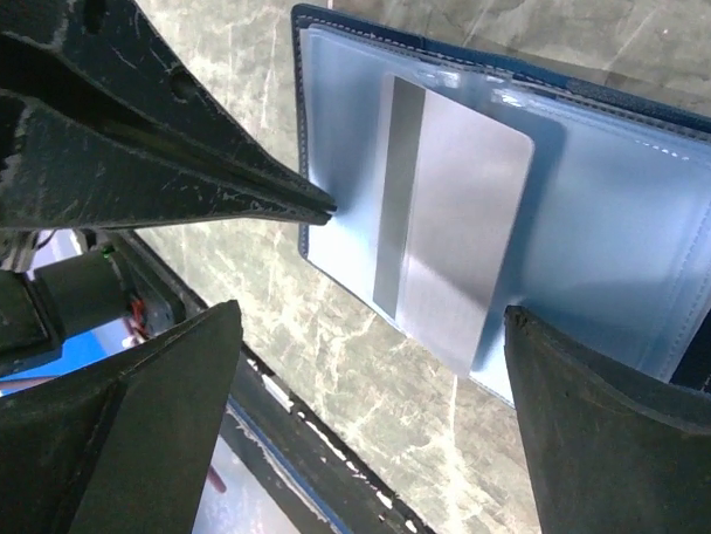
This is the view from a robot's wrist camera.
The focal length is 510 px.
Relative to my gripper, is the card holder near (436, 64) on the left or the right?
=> right
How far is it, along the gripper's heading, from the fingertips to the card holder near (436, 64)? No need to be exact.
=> 0.04 m
